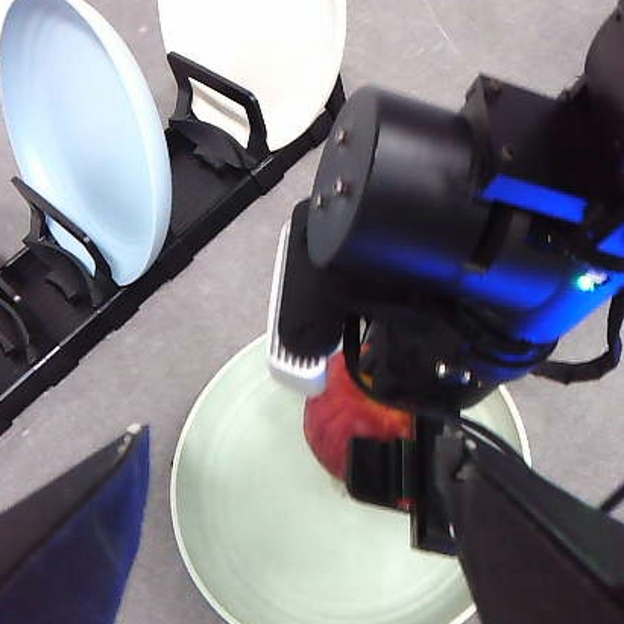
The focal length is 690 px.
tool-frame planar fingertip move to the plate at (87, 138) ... left by 14.8 centimetres, then up by 1.2 centimetres
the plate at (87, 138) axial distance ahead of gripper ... 38.9 centimetres
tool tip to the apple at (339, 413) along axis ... 18.8 centimetres
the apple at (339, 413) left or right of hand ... right
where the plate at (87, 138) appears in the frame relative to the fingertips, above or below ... above
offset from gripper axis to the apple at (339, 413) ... right by 2.2 centimetres, then down by 9.8 centimetres
